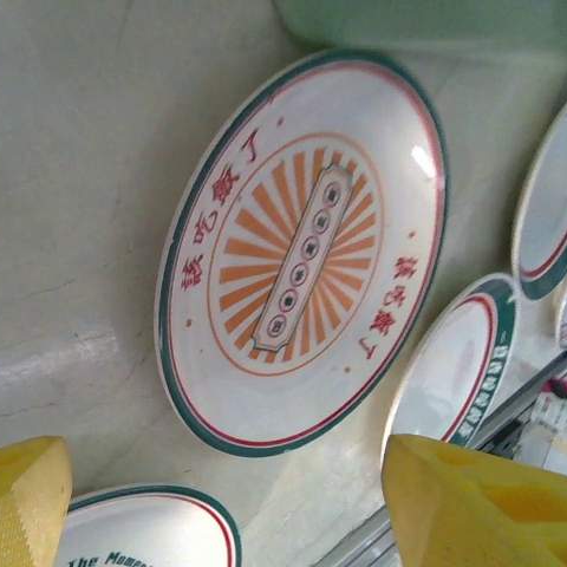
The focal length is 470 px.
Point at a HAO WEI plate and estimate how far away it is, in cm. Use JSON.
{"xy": [301, 253], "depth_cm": 20.7}
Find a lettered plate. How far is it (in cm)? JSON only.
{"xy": [147, 525], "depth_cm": 20.0}
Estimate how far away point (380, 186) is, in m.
0.23
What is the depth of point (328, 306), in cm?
23.3
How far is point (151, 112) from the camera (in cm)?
14.7
